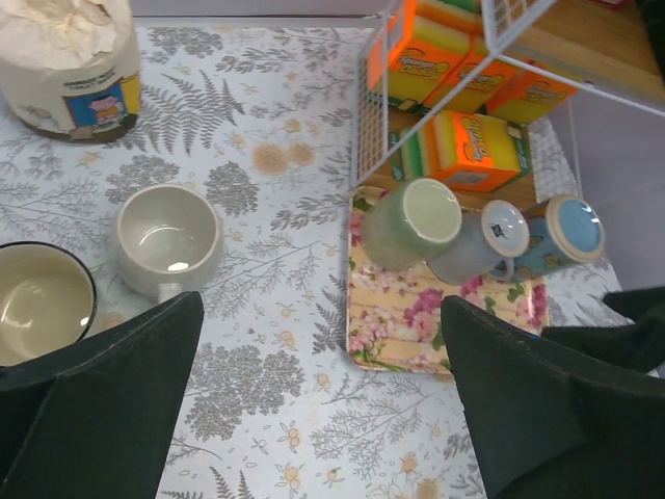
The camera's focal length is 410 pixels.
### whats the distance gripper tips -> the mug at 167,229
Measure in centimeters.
About 30.7 cm straight-line.

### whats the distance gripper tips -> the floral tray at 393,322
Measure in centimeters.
About 33.6 cm straight-line.

